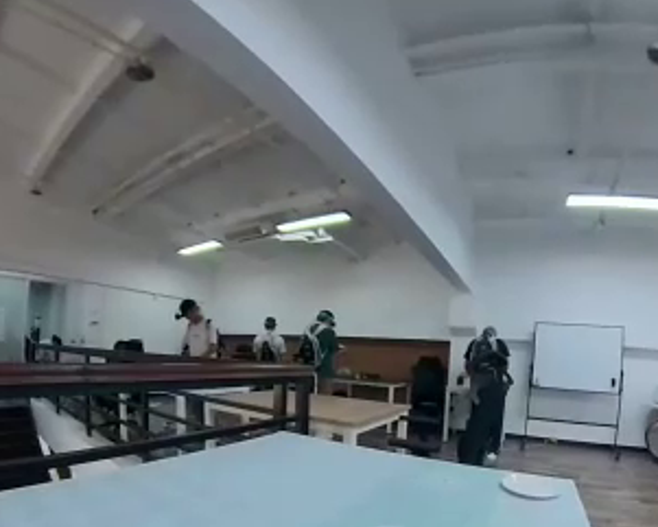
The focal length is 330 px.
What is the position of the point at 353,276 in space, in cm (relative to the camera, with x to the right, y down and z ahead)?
(39.5, 21.0, 560.9)

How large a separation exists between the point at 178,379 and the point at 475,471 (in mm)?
920

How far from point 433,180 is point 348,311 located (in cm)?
294.2

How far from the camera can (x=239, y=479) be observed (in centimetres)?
64.2

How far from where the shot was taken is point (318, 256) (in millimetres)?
6058

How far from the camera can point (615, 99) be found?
2290 millimetres

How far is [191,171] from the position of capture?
469.5cm

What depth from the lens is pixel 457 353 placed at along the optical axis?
434.7cm

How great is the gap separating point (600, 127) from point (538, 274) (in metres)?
2.07

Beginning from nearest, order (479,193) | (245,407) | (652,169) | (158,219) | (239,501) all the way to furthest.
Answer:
(239,501) → (245,407) → (652,169) → (479,193) → (158,219)

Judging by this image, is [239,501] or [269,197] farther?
[269,197]

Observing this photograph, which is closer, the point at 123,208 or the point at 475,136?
the point at 475,136

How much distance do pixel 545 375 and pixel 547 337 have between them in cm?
49.9

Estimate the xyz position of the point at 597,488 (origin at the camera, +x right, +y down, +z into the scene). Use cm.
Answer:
(231.9, 182.1, 176.9)

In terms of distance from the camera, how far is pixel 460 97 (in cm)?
293.3

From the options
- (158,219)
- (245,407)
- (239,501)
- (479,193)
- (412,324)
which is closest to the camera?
(239,501)

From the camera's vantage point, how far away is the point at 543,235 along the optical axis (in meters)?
4.12

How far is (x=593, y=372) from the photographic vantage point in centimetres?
314.4

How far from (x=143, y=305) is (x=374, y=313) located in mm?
4427

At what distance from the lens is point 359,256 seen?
563.8 centimetres

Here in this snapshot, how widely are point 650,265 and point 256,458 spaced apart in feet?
16.64

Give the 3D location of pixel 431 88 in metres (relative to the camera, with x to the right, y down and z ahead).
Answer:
(0.851, -1.630, 2.923)

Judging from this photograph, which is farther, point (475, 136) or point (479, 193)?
point (479, 193)
